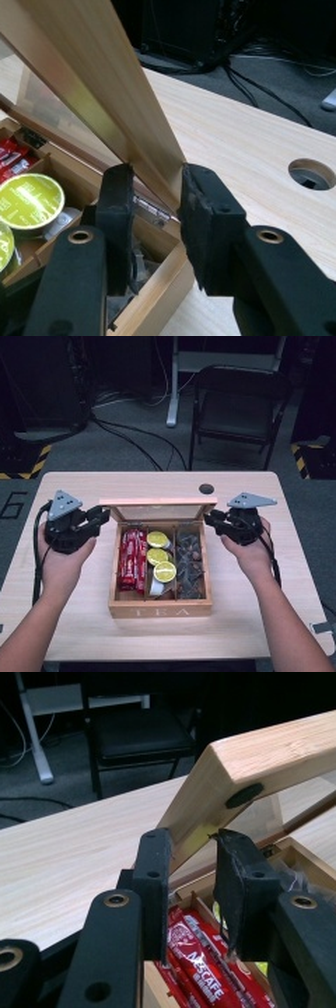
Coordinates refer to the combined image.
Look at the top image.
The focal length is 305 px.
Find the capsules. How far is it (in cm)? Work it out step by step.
Pixel: (28, 201)
Opposite edges: (10, 227), (46, 175)
Size in the image = √((46 − 10)² + (227 − 175)²) = 63 px
True size ≈ 5.0 cm
Distance = focal length × true size ÷ size in the image = 305 × 5.0 ÷ 63 = 24.2 cm
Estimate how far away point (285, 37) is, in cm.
167.1
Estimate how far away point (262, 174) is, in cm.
34.2
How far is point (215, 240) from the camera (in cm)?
7.6
